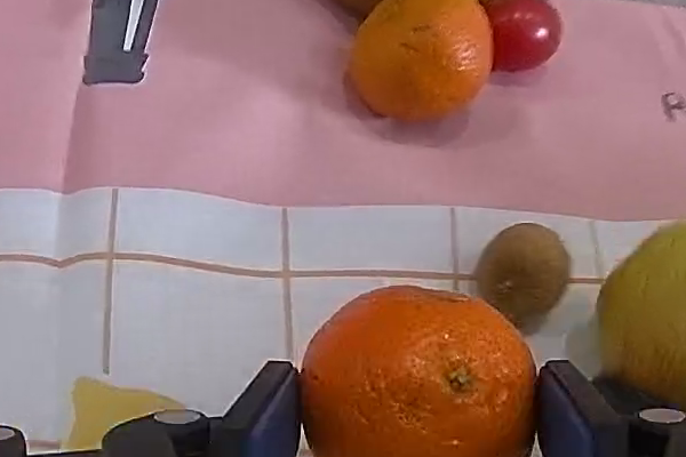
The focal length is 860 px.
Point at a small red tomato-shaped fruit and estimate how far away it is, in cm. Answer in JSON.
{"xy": [527, 26], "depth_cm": 28.9}
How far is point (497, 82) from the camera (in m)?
0.295
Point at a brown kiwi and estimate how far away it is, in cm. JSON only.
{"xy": [521, 274], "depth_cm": 23.2}
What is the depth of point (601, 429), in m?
0.110
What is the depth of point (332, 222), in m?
0.245
